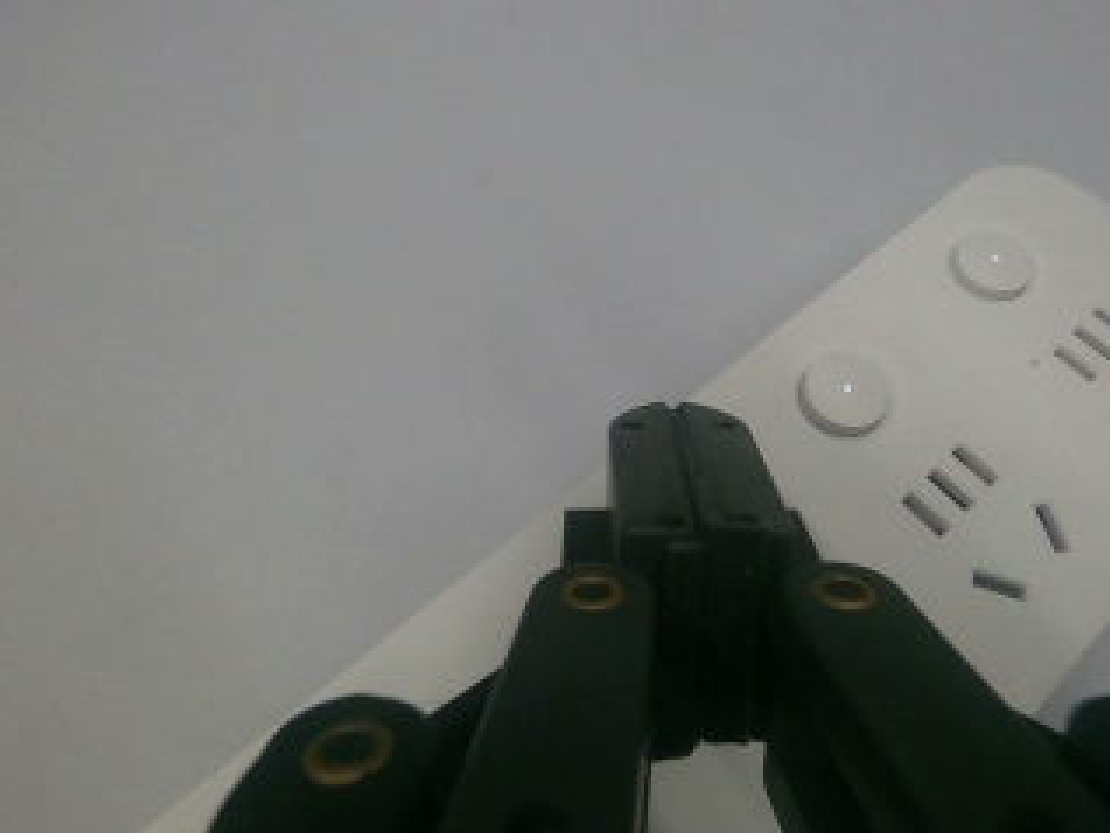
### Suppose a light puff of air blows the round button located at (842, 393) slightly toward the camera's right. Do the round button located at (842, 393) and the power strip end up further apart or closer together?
Closer together

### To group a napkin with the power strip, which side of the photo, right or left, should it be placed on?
Right

